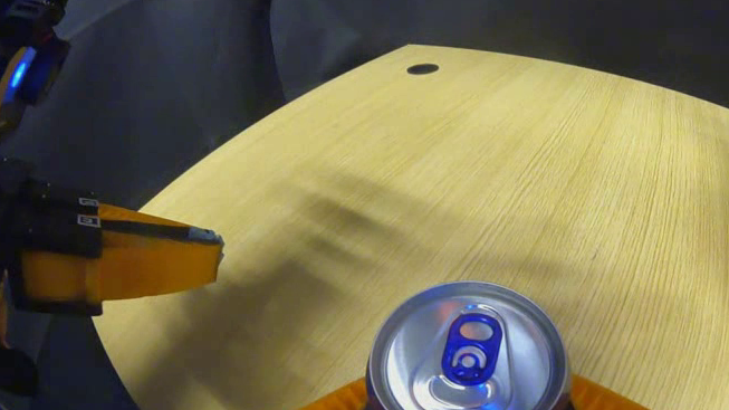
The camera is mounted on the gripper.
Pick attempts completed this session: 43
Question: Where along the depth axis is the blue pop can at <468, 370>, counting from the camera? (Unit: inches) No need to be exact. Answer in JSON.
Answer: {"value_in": 4}

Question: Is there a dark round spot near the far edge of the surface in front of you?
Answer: Yes, there is a dark round spot near the far edge.

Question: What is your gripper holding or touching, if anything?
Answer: It is holding a drink can.

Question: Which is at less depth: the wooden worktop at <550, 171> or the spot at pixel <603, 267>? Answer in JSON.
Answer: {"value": "spot at pixel <603, 267>"}

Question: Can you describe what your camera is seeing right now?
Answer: I see a drink can with a blue pull tab between orange gripper fingers, above a light wooden tabletop, with another orange-tipped gripper on the left.

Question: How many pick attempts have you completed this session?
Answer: 43 pick attempts

